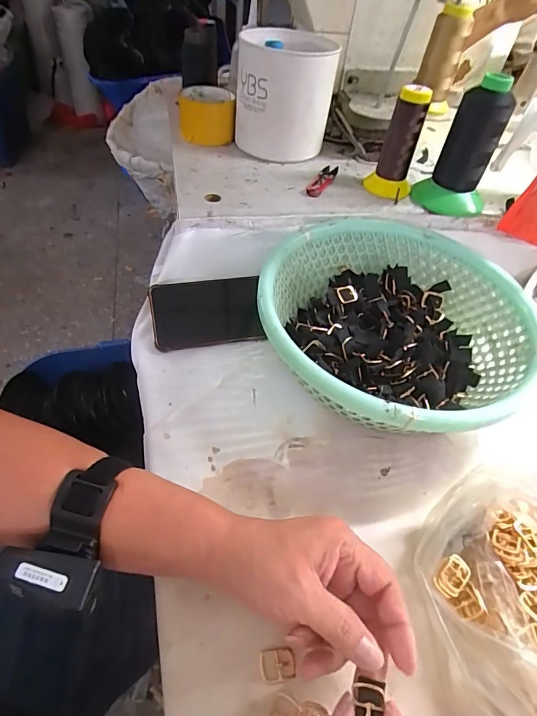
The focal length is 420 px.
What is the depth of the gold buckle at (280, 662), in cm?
28.2
